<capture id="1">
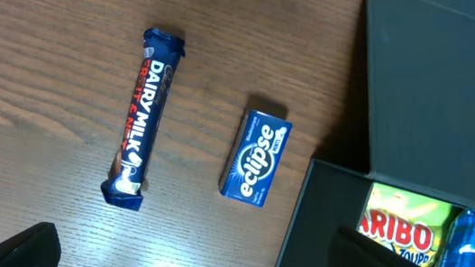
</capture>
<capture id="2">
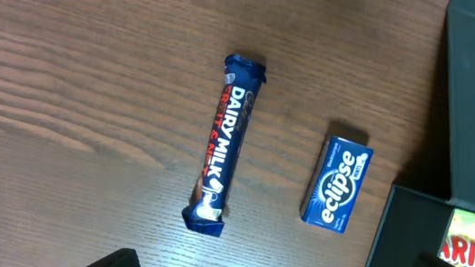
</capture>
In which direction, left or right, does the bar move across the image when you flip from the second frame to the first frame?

left

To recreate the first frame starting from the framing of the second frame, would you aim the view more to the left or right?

right

